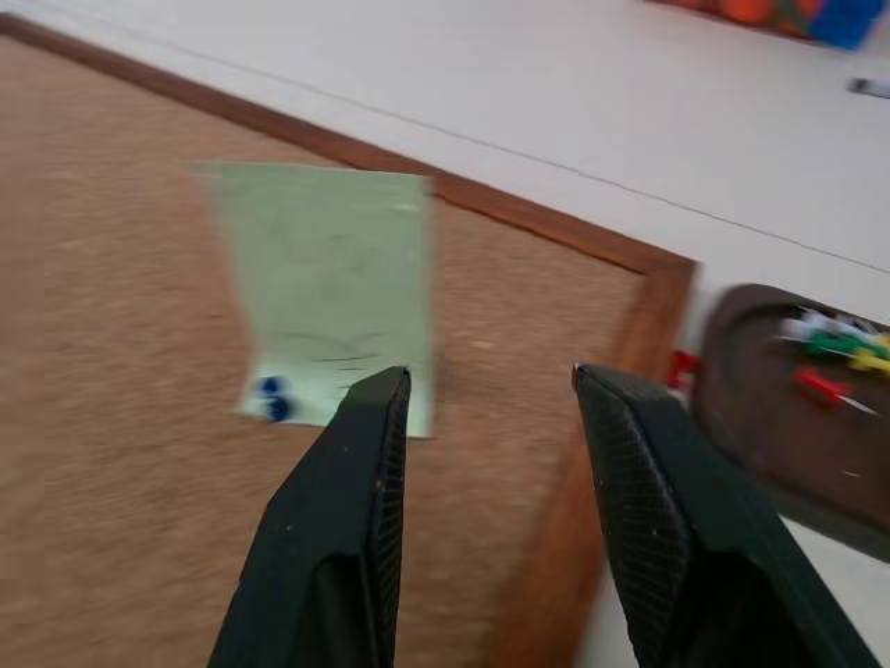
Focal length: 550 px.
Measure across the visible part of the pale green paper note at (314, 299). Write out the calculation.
Real span ≈ 4.9 cm
Opposite edges: (240, 301), (428, 296)
Span in pixels = √((428 - 240)² + (301 - 296)²) = 188 px
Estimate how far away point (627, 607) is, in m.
0.076
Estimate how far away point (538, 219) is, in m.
0.214
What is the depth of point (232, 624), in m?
0.053
